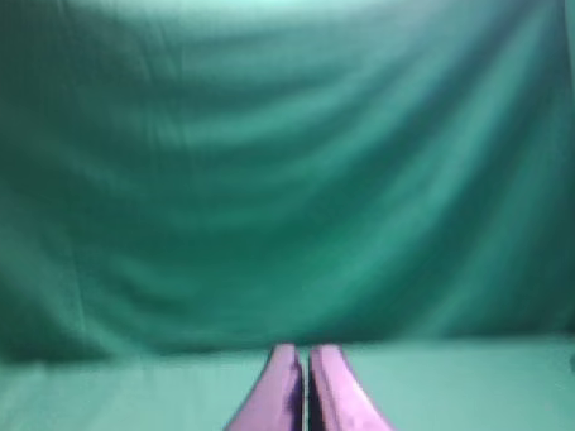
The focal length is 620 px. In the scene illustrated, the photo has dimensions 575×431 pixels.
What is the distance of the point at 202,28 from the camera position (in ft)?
2.30

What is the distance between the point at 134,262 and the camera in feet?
2.64

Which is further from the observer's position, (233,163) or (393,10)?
(233,163)

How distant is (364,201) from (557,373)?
0.911 feet

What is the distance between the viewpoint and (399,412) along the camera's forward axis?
0.59 metres

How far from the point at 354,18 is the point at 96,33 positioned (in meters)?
0.29

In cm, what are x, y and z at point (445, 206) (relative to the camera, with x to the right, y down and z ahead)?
(18.4, -1.0, 71.8)

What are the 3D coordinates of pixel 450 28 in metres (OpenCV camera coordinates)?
(0.181, -0.208, 0.685)

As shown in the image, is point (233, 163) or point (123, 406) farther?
point (233, 163)

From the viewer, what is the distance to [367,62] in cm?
69.9

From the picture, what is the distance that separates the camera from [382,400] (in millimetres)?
611

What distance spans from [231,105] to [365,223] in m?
0.21

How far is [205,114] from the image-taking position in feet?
2.42

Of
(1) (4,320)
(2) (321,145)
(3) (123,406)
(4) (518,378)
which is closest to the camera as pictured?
(4) (518,378)

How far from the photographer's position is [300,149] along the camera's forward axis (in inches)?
28.79

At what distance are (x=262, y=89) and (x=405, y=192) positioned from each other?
20.7cm

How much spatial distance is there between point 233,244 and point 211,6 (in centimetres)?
28.2

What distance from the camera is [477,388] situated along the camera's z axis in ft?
2.00

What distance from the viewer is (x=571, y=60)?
0.68 metres

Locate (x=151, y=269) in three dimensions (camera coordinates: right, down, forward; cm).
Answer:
(-17.5, 7.0, 80.4)

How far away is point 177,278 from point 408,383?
0.33 metres

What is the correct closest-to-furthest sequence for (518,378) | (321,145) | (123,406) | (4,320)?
(518,378) → (123,406) → (321,145) → (4,320)

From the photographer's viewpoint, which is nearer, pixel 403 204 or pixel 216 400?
pixel 216 400
